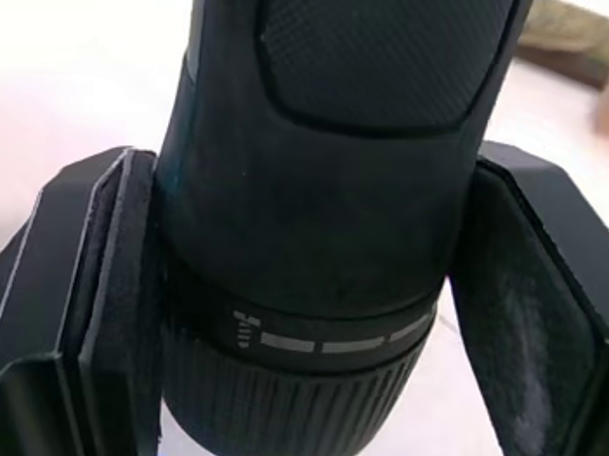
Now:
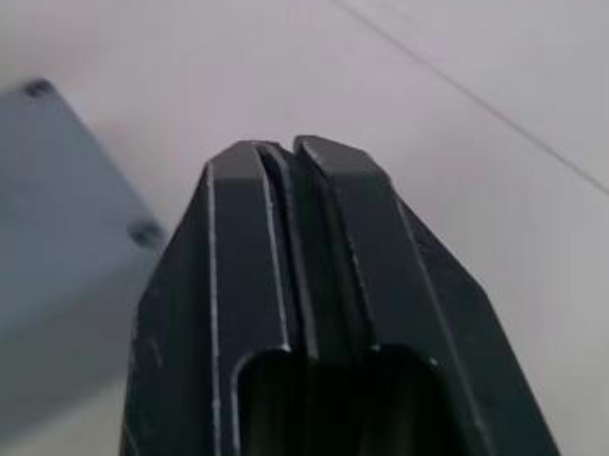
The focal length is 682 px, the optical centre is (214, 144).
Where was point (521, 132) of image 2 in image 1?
hidden
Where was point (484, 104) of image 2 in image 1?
hidden
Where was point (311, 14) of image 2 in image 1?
hidden
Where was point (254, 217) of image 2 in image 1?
on the gripper
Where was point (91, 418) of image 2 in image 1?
out of view
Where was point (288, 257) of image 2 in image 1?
on the gripper
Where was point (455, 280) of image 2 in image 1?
on the gripper
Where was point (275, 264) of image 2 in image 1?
on the gripper
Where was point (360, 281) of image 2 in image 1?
on the gripper
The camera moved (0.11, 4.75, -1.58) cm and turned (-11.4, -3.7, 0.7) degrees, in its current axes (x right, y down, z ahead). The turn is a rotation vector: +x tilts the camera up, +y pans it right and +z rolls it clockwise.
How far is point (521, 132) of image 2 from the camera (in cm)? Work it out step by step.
Match in image 1: hidden, so can't triangulate
Depth ≈ 27.2 cm
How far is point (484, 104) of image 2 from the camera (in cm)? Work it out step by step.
Match in image 1: hidden, so can't triangulate
Depth ≈ 28.2 cm
